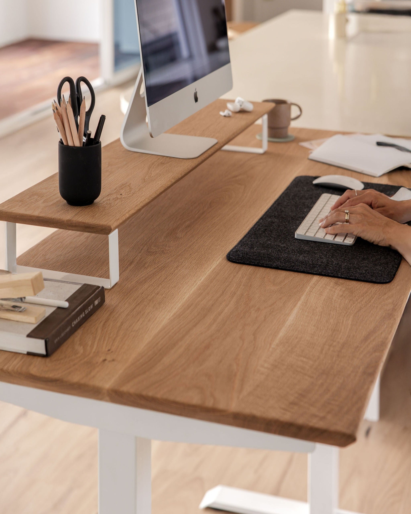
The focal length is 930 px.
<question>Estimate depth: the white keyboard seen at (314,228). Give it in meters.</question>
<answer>It's 1.85m away.</answer>
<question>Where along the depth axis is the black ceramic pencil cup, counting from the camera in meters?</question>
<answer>It's roughly 1.66m from the lens.</answer>
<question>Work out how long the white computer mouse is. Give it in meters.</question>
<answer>0.11m, roughly.</answer>
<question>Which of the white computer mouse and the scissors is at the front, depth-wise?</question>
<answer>the scissors</answer>
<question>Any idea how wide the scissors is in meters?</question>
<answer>Somewhere near 0.06m.</answer>
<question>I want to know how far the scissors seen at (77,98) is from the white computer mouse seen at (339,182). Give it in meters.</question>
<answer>0.67m or so.</answer>
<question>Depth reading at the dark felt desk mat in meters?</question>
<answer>Depth: 1.77m.</answer>
